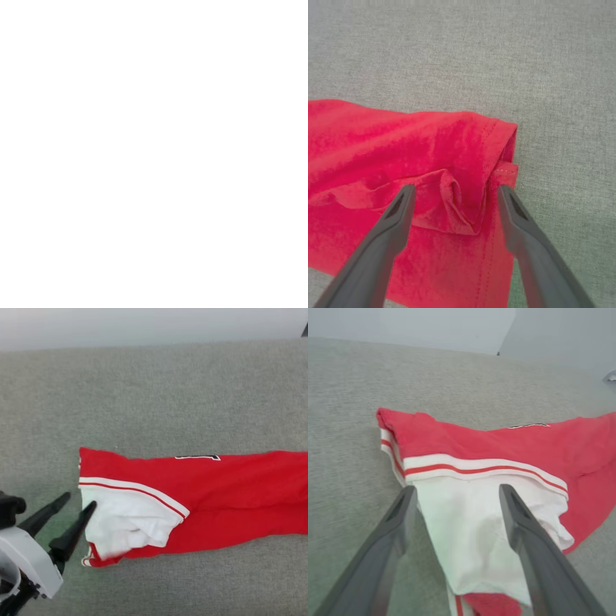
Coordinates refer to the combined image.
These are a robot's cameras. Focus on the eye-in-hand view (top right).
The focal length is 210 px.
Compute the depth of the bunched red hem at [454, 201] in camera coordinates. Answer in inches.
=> The estimated depth of the bunched red hem at [454, 201] from the camera is 4.9 inches.
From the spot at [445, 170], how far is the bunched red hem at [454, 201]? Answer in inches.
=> A straight line from the spot at [445, 170] to the bunched red hem at [454, 201] would be 0.7 inches long.
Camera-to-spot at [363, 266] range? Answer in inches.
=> As far as I can tell, the spot at [363, 266] is 2.5 inches from the camera.
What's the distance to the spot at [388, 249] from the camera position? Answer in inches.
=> From the lens, the spot at [388, 249] is about 2.8 inches away.
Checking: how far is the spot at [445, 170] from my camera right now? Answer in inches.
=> Along the camera's viewing axis, the spot at [445, 170] is 5.0 inches out.
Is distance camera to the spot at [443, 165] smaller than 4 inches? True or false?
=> false
